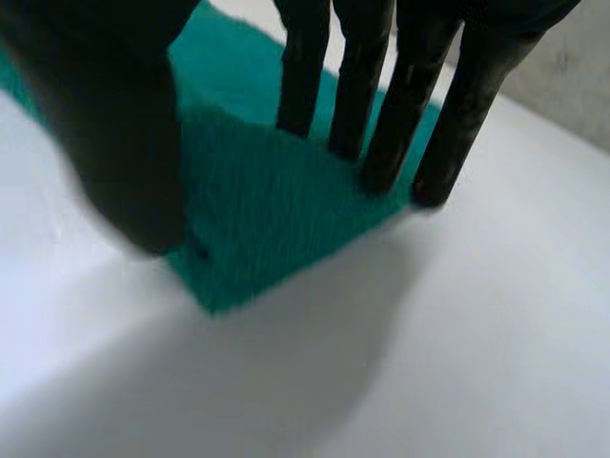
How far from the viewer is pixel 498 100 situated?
0.538 meters

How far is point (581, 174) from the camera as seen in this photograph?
1.425 feet

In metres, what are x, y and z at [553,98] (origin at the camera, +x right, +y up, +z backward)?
(0.361, 0.182, -0.533)

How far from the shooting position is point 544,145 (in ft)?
1.508

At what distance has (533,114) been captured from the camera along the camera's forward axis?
53.8cm

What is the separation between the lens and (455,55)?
0.586 meters

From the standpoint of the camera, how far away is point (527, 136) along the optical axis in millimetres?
464

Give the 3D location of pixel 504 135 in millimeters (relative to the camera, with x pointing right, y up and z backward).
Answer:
(242, 108, -444)

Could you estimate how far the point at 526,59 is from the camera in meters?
0.535

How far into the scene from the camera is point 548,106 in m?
0.539

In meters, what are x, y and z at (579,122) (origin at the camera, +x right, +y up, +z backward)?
(0.392, 0.146, -0.524)

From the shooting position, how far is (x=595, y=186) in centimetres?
42.0
